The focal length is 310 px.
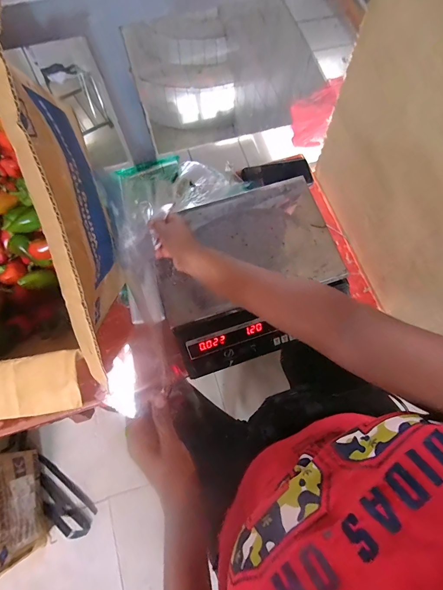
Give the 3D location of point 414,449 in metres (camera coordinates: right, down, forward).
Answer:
(0.138, 0.111, 0.225)

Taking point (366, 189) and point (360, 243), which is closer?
point (366, 189)

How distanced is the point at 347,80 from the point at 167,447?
2.159 ft

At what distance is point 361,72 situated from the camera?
1.704 ft

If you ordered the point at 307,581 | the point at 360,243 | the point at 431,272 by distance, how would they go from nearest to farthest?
the point at 307,581 < the point at 431,272 < the point at 360,243

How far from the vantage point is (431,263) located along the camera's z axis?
502 millimetres

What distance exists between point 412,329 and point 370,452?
12.1cm

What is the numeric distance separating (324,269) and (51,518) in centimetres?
104.4

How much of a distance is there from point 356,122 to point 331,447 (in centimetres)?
56.6

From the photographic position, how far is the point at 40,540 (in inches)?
33.78

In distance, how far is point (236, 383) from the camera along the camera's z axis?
3.474 feet

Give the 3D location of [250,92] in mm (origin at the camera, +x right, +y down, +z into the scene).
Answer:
(229, -1607, 2493)

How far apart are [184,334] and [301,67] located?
1800mm

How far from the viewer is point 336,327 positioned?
0.33 meters

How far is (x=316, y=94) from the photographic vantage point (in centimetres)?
136.7

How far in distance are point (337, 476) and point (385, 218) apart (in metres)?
0.48

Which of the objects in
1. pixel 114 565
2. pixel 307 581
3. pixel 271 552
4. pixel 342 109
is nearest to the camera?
pixel 307 581

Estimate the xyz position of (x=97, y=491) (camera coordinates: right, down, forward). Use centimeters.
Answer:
(-37.8, 59.8, 95.4)

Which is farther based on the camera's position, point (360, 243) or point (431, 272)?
point (360, 243)

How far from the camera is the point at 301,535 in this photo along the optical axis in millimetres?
224

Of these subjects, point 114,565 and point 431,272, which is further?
point 114,565

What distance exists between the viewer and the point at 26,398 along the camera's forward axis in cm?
37.9

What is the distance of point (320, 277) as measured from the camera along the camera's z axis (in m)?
0.58
